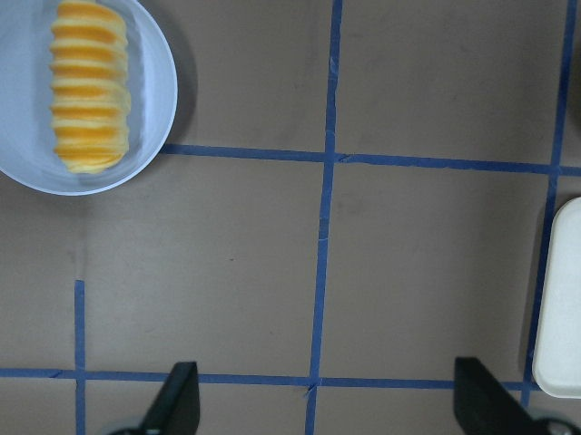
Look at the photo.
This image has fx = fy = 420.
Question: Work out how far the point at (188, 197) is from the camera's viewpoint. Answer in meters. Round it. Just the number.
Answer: 0.42

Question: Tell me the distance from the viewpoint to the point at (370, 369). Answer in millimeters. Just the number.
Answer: 456

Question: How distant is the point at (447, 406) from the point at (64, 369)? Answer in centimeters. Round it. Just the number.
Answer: 41

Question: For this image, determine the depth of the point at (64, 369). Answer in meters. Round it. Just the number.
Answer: 0.43

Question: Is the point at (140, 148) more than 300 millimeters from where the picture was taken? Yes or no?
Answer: yes

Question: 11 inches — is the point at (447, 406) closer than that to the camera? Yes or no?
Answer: no

